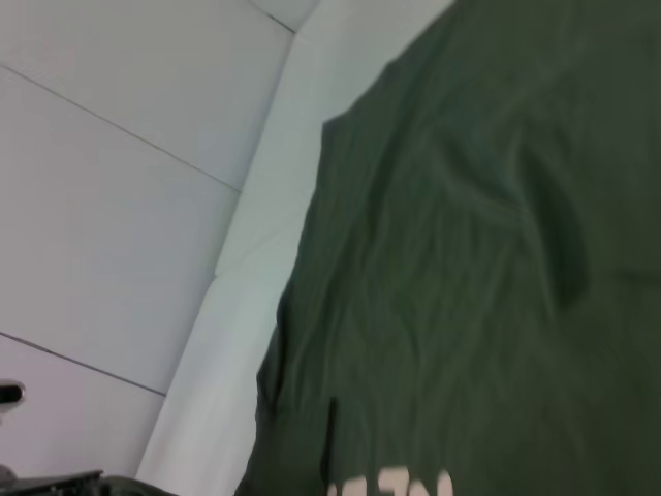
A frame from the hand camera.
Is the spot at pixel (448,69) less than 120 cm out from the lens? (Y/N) Y
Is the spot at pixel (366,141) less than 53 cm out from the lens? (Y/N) N
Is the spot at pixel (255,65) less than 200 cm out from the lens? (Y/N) Y
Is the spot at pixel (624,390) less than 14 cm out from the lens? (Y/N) N
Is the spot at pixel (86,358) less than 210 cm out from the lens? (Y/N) Y
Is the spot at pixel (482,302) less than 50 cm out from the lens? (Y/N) Y
